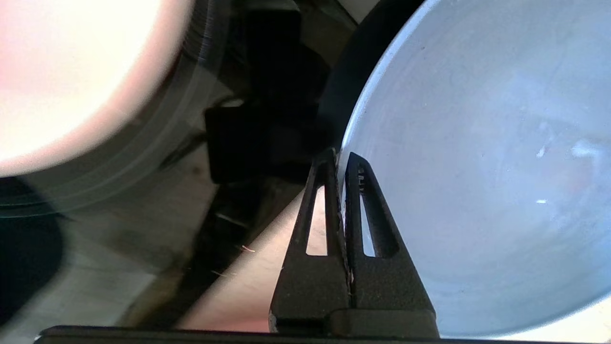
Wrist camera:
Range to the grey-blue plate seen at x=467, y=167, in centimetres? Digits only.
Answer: 16.6
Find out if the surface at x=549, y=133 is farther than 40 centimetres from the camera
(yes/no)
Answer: no
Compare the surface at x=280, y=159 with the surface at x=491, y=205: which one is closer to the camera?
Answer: surface at x=280, y=159
